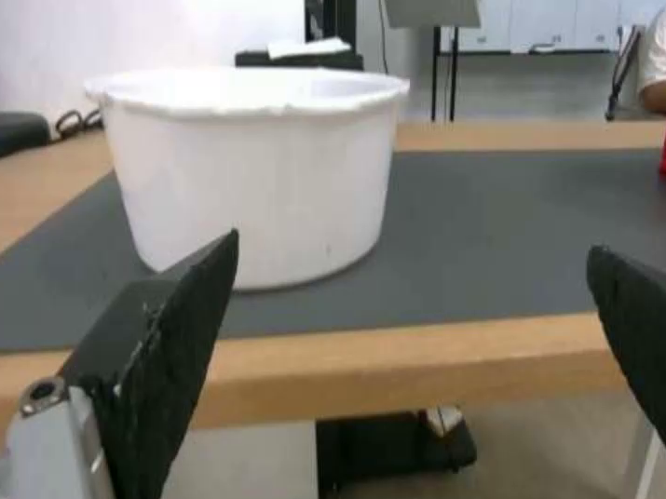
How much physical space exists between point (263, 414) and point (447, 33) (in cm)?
270.6

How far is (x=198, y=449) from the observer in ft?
3.546

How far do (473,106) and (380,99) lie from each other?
3.014m

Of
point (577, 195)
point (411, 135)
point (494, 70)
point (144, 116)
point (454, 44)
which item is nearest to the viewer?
point (144, 116)

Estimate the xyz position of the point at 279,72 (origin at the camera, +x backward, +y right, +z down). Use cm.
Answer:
(-44.8, -5.0, -12.9)

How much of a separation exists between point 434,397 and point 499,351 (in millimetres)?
43

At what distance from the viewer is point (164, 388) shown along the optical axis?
0.318ft

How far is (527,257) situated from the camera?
0.345 metres

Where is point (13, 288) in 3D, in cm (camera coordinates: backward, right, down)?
(-32.3, -21.5, 2.0)

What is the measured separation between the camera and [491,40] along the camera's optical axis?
2.828 m

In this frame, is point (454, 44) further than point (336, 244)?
Yes

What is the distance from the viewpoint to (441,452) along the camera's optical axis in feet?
4.131

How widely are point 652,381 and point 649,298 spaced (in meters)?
0.014

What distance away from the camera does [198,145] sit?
0.264 meters

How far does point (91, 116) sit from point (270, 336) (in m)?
0.683

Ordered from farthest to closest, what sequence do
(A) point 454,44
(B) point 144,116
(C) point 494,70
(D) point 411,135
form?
(C) point 494,70 > (A) point 454,44 > (D) point 411,135 > (B) point 144,116

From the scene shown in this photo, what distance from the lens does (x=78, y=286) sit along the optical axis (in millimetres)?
323

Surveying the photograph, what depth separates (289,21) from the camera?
2.715ft

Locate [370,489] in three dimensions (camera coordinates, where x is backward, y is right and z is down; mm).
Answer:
(-1246, 106, 503)

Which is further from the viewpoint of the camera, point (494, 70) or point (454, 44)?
point (494, 70)

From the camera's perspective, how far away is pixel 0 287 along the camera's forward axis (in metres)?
0.323

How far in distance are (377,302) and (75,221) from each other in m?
0.289

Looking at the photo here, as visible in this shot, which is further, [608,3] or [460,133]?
[608,3]
